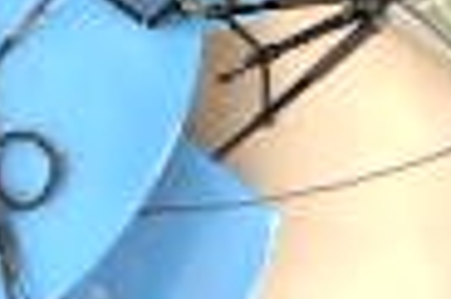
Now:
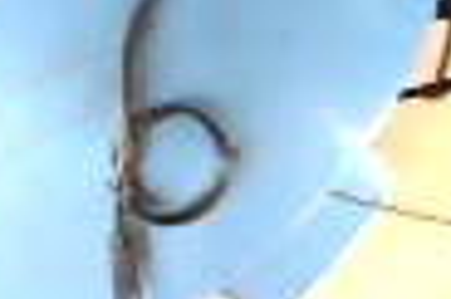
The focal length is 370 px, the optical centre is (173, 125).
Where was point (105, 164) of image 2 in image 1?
out of view
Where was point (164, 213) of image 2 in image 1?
[20, 201]
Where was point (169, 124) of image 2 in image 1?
[13, 146]
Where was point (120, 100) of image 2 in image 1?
out of view
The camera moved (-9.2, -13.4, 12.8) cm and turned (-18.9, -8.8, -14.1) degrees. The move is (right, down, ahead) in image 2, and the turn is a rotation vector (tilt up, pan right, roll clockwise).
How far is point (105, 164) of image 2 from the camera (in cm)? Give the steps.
Same point in image 1: out of view, so can't triangulate
Estimated depth ~ 24.5 cm
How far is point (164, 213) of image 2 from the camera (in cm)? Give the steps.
Same point in image 1: (20, 201)
Lens distortion: too large to triangulate
Estimated depth ~ 26.5 cm
